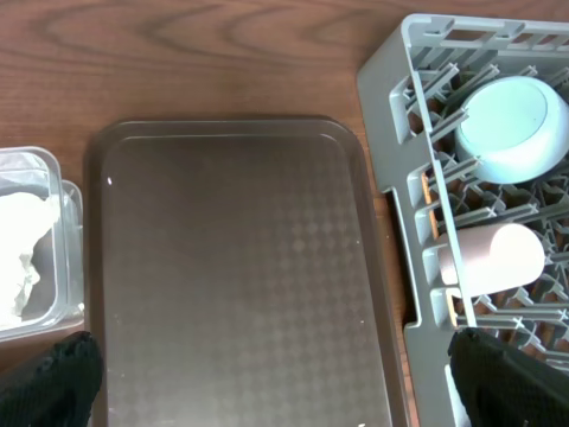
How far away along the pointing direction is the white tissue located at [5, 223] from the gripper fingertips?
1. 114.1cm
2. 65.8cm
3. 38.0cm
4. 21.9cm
4.
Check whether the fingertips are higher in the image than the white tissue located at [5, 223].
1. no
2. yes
1.
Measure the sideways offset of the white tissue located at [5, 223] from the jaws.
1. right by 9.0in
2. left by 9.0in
2.
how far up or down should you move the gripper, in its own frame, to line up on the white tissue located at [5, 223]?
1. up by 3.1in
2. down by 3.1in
2.
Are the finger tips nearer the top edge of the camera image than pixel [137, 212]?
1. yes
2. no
2.
